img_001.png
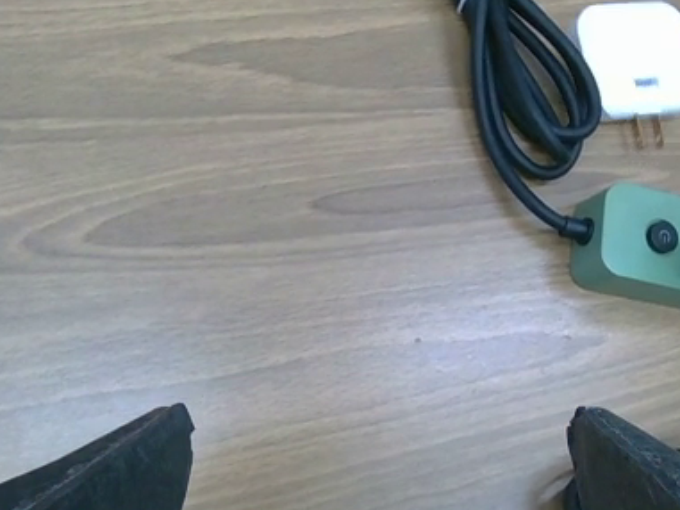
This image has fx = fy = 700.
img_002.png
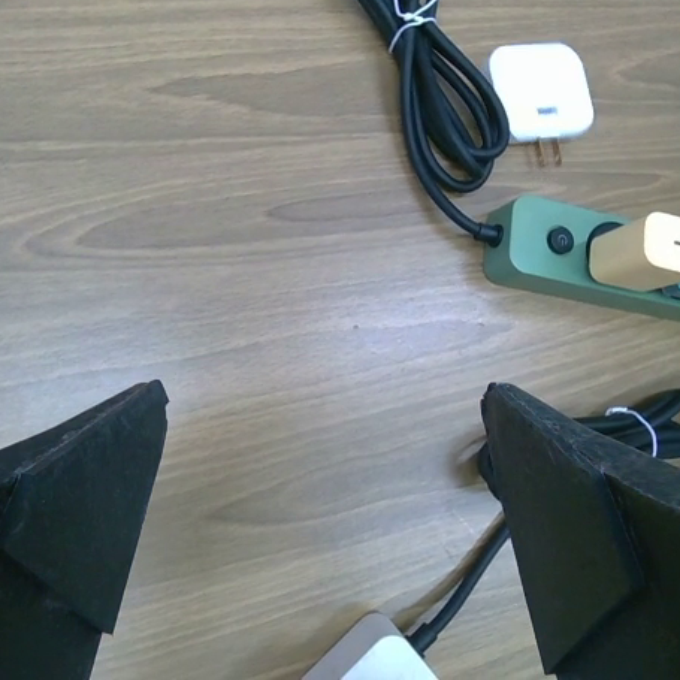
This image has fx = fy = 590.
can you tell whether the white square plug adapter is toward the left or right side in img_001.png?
Right
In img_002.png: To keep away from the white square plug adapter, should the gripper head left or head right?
Left
